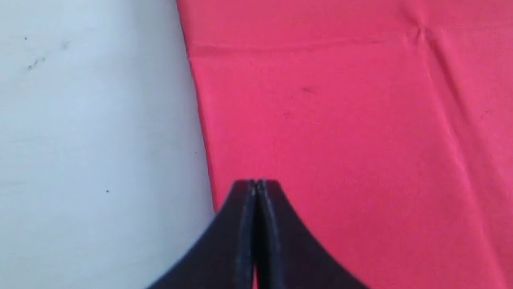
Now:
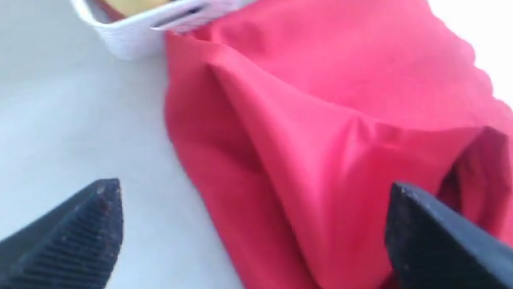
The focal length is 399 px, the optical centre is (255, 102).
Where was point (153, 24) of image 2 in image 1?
out of view
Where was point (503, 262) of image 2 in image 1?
on the gripper
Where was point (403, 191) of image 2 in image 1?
on the gripper
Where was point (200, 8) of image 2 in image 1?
out of view
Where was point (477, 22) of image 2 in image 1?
out of view
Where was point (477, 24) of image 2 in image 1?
out of view
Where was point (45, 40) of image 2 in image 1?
out of view
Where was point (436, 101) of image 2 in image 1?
out of view
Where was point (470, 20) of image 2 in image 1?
out of view
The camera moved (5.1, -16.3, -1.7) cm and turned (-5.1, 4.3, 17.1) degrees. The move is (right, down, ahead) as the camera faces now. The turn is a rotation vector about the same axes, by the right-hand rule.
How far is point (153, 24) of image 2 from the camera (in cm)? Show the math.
In image 1: out of view, so can't triangulate
Depth ~ 32.5 cm
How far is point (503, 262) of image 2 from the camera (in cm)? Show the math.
In image 1: it moves with the camera, so can't triangulate
Depth ~ 7.7 cm
